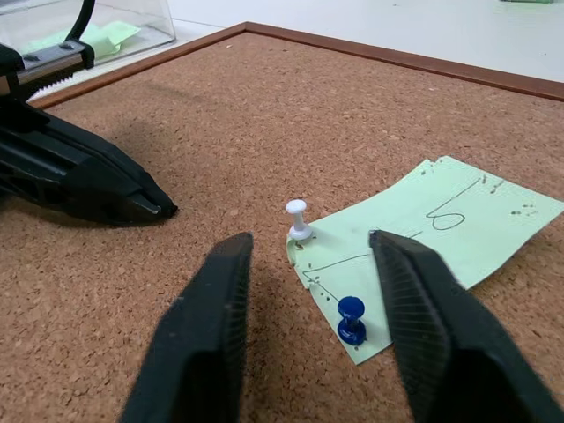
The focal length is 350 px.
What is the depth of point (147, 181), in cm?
13.4
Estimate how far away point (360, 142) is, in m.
0.163
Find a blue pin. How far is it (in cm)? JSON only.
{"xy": [352, 318], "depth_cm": 8.8}
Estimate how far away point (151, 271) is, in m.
0.117
